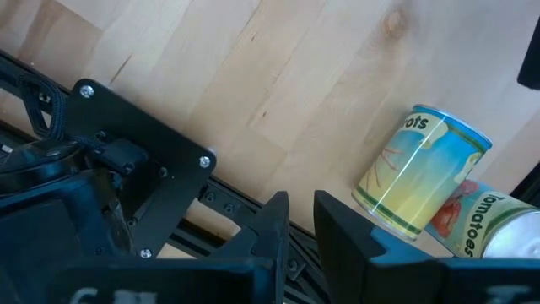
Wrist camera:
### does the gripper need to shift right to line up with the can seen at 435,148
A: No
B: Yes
B

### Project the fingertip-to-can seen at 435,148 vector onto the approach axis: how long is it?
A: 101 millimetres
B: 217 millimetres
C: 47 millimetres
A

